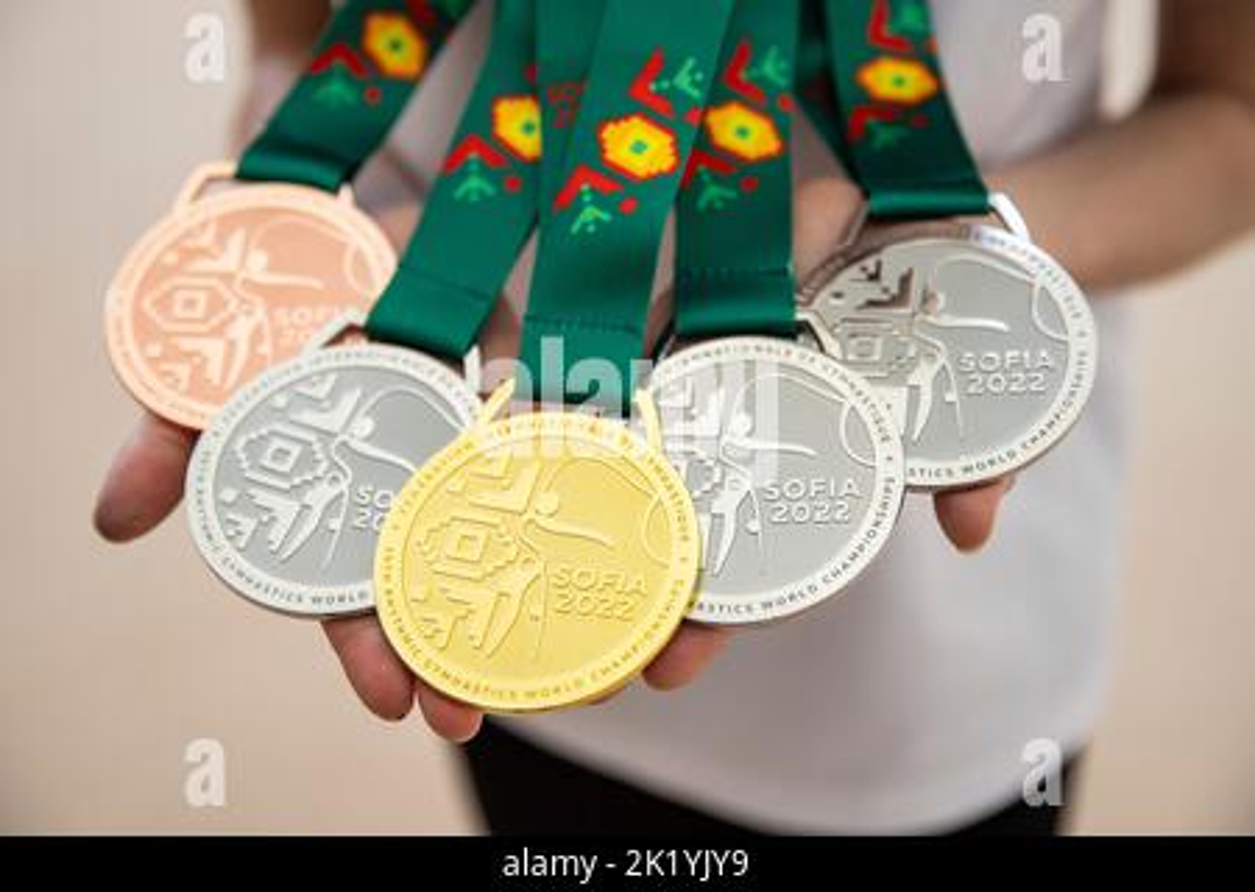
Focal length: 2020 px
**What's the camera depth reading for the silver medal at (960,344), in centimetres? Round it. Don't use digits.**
forty-six centimetres

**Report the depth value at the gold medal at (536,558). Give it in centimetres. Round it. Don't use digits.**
forty-four centimetres

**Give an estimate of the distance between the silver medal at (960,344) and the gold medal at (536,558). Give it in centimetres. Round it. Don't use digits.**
eleven centimetres

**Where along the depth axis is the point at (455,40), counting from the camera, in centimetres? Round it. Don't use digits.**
fifty-four centimetres

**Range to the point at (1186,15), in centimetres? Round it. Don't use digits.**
fifty-four centimetres

